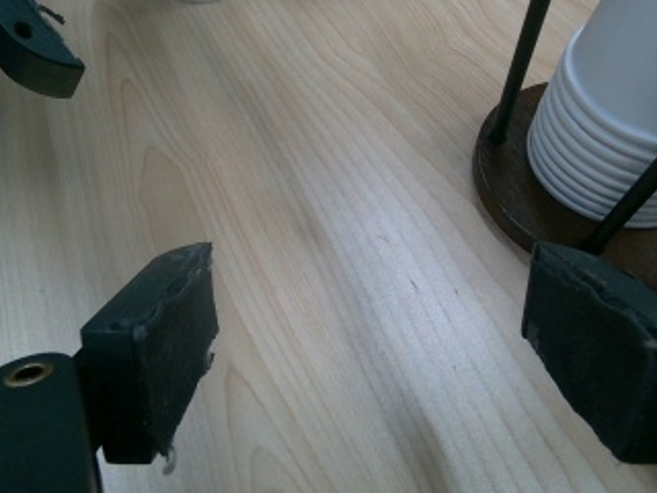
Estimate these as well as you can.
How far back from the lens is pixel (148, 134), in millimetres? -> About 236 millimetres
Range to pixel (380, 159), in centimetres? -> About 21.8 centimetres
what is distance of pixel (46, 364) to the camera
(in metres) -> About 0.067 metres
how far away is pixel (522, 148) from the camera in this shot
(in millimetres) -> About 201 millimetres
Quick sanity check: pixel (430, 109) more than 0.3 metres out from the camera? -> Nope
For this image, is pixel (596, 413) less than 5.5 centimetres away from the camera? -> Nope
